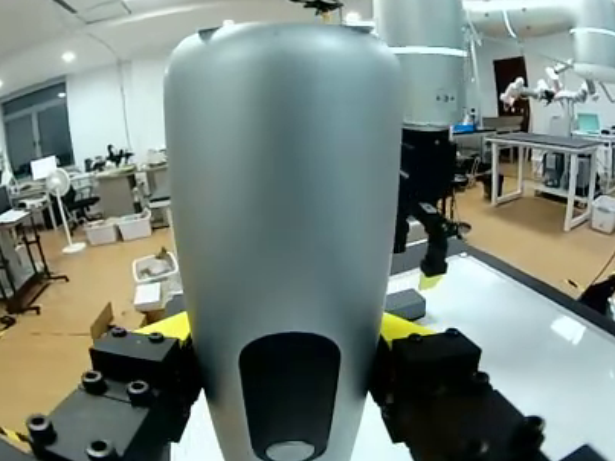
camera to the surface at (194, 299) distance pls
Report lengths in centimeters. approximately 7.7 centimeters
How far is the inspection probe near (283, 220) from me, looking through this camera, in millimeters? approximately 64 millimeters
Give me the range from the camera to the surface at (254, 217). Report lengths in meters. approximately 0.064 meters
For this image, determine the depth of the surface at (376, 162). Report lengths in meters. approximately 0.067 meters
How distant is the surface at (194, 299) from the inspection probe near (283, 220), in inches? approximately 1.3 inches
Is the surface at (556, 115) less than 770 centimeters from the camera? yep
